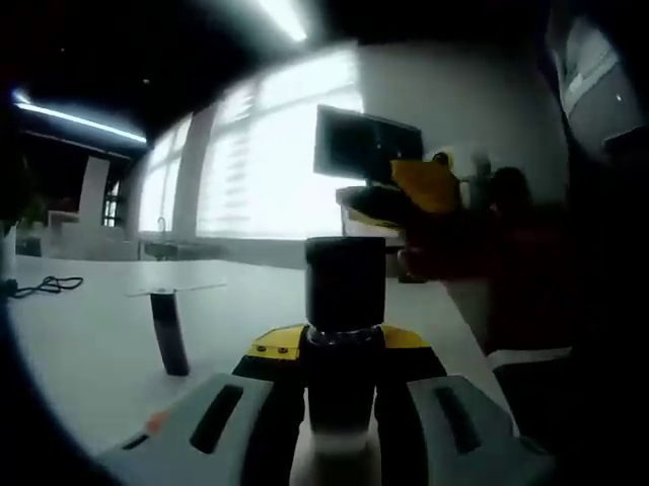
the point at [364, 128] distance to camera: 1005 mm.
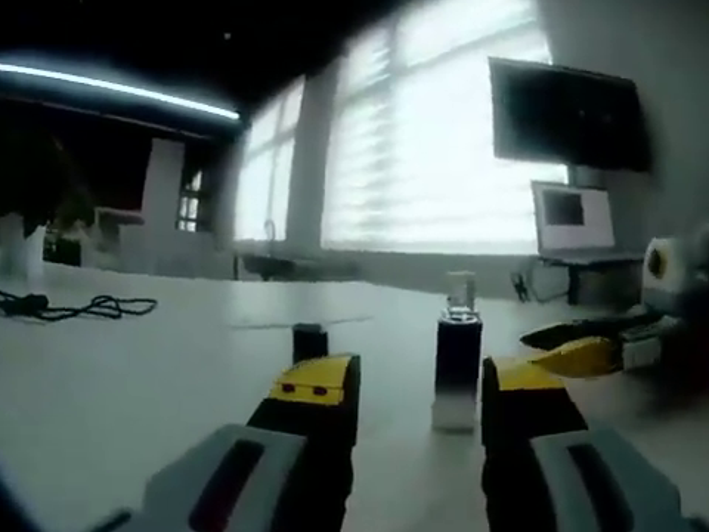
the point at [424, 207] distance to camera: 1650 mm.
